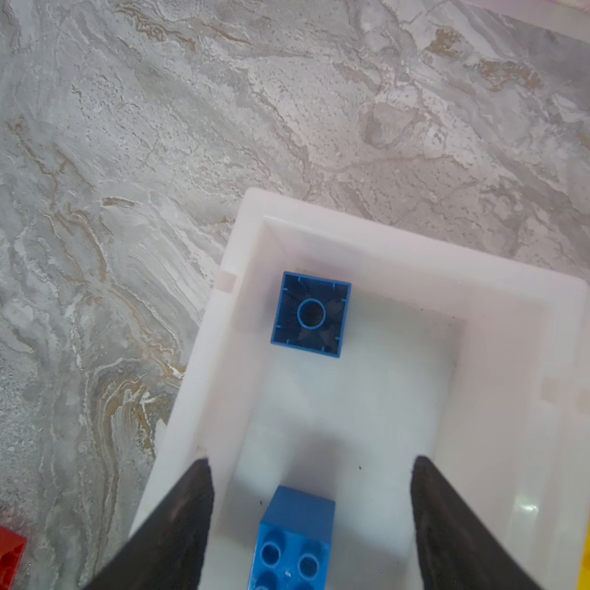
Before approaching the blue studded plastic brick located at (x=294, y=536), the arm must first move 0.5 cm left and 6.3 cm down.
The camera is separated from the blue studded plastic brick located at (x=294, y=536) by 14.0 cm.
